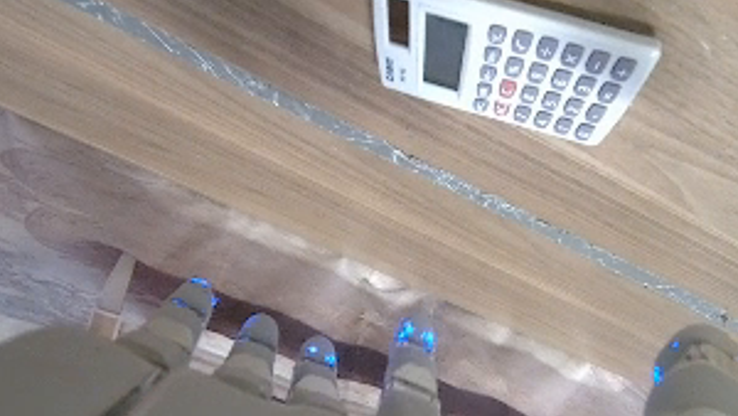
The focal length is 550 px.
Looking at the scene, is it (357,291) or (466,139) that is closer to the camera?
(466,139)

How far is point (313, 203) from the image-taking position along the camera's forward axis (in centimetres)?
41.5

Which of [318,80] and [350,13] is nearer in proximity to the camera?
[350,13]

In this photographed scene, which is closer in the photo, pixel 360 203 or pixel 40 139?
pixel 360 203

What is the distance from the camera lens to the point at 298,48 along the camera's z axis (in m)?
0.233

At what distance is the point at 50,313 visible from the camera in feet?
1.477

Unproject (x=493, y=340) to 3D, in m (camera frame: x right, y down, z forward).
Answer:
(0.134, 0.134, 0.580)

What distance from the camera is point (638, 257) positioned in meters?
0.300

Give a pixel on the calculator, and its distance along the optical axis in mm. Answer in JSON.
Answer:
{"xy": [515, 60], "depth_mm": 179}

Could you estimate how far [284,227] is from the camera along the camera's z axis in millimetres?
516

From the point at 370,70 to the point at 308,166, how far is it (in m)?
0.126

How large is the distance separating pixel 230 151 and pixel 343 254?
184 mm

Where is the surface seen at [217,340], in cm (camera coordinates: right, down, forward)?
(-13.2, 10.8, 47.2)

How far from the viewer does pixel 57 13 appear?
0.922ft

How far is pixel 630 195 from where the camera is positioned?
0.245 meters

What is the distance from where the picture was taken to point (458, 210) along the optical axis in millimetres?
329

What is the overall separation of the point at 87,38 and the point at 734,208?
31.3 cm

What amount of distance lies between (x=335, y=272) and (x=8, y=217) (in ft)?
0.921
